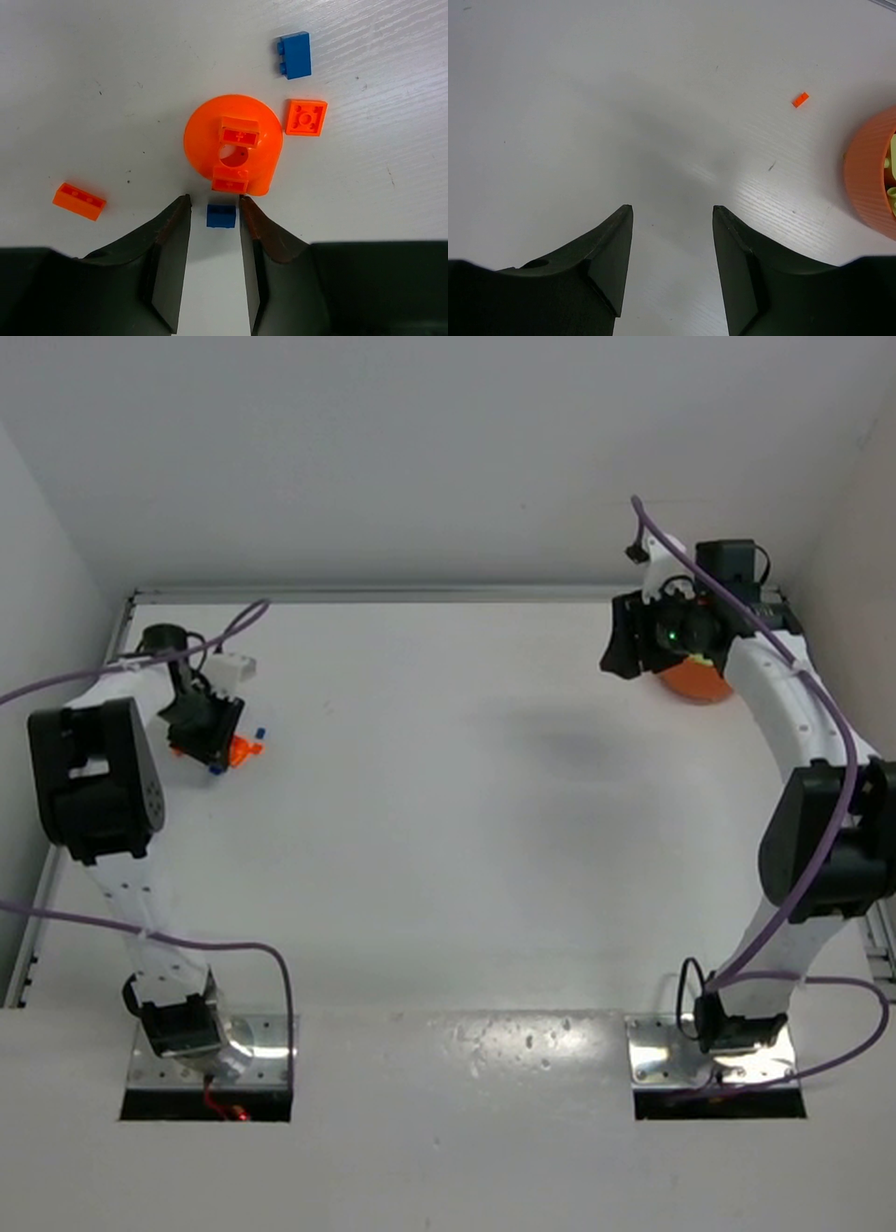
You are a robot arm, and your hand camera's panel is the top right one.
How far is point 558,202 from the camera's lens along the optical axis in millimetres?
359

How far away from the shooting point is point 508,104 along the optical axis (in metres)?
0.371

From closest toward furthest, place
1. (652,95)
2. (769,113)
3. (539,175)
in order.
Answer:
(769,113) → (652,95) → (539,175)

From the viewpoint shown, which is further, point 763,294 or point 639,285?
point 639,285

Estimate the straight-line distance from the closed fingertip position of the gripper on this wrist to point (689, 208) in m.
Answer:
0.186

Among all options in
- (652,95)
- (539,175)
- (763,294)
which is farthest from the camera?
(539,175)

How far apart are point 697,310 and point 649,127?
229mm

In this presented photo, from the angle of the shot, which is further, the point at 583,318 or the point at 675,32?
the point at 675,32

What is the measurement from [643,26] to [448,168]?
0.334 m

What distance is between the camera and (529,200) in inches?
14.39

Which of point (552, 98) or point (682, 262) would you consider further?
point (552, 98)

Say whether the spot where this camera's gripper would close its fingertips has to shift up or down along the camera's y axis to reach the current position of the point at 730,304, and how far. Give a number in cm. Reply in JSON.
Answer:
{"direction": "down", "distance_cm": 3.0}

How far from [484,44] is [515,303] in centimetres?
45.5

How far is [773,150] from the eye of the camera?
1.043 feet

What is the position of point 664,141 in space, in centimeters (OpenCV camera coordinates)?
(-1.5, -3.7, 33.8)

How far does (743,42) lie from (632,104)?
0.501 ft

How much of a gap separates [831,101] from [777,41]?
9.2cm

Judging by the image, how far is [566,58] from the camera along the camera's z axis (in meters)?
0.359

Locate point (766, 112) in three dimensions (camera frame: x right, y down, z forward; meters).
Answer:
(0.104, -0.068, 0.320)

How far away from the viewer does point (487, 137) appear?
37.6 centimetres

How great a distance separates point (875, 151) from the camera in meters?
0.229

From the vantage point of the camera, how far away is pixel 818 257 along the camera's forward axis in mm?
310

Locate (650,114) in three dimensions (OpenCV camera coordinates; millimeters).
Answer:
(-33, -70, 341)

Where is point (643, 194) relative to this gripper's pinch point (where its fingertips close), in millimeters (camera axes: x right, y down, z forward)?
(-39, 7, 193)

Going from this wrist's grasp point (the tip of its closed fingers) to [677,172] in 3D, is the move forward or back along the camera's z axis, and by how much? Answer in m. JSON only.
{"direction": "forward", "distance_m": 0.186}

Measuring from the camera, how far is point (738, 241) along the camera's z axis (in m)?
0.092

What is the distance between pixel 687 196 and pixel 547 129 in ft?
0.675
